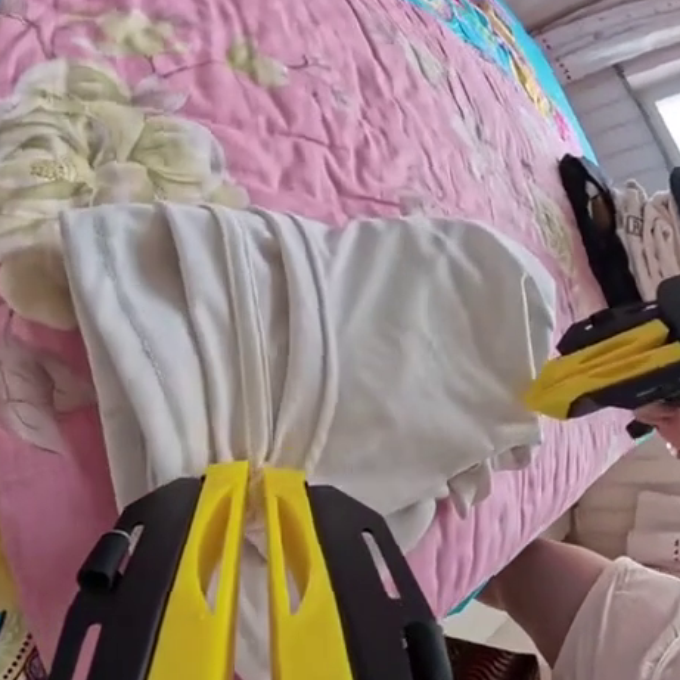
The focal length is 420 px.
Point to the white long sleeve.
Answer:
[317,340]

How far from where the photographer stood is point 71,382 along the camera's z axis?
6.51 inches

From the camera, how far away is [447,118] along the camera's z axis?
600 millimetres

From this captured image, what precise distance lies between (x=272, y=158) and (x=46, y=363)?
246 millimetres

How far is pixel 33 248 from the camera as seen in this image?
0.174m

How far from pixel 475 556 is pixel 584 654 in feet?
1.170

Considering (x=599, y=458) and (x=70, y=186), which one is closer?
(x=70, y=186)

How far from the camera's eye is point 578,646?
0.485 m

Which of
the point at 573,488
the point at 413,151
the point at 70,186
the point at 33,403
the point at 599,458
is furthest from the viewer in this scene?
the point at 599,458

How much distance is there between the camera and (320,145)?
0.377m

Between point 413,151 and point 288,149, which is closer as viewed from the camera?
point 288,149

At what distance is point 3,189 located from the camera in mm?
180

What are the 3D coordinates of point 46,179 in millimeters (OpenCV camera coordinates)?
(-159, -105, 198)

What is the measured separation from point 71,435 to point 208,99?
11.02 inches

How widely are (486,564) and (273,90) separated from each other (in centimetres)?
51.7

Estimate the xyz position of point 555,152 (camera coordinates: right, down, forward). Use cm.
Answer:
(60.7, -55.4, 108.1)

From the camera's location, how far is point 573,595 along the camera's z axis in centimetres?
58.8

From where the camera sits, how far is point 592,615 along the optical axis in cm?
51.2
